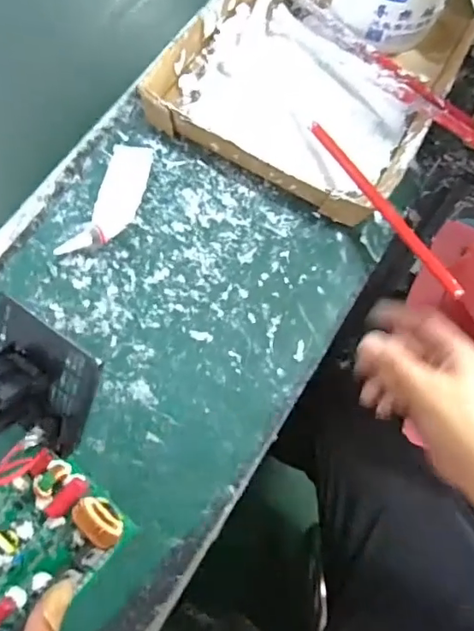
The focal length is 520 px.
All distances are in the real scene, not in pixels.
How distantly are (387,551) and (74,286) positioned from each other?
41.5cm

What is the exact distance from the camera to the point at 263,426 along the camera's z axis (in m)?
0.41

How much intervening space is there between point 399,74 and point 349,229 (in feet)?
0.51

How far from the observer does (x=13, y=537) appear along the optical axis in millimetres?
371

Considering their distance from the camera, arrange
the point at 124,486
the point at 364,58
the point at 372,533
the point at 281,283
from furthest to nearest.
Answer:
1. the point at 372,533
2. the point at 364,58
3. the point at 281,283
4. the point at 124,486

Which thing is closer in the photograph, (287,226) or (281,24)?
(287,226)

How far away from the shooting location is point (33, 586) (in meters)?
0.37

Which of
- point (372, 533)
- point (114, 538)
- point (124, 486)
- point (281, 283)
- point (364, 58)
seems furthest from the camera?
point (372, 533)

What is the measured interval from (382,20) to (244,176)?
19.8cm

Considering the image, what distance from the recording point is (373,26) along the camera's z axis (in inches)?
18.87

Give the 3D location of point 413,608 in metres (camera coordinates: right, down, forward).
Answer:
(0.172, 0.282, 0.522)

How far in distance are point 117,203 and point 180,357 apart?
0.489 ft

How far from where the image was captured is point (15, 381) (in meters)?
0.36

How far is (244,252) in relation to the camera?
44.6 cm

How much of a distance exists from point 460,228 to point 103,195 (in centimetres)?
74.3

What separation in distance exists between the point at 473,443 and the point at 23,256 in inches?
14.85

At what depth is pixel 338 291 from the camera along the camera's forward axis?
436 mm

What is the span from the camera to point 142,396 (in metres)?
0.41

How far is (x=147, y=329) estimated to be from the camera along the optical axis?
426 mm

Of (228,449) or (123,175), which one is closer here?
(228,449)

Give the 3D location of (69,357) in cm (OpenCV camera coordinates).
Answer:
(-11.0, 2.6, 34.9)

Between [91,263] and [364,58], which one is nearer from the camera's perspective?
[91,263]

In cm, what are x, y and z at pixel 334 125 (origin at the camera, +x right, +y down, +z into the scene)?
(9.1, -18.0, 47.8)
